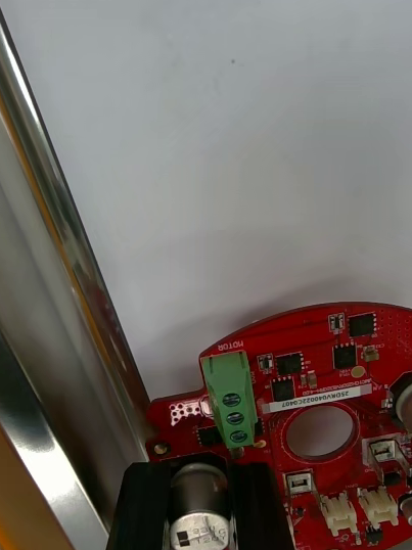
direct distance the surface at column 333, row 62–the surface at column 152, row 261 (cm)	7
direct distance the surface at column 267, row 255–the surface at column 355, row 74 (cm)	5
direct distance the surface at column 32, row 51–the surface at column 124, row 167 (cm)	3
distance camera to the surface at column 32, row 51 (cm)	9
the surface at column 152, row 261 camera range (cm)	11
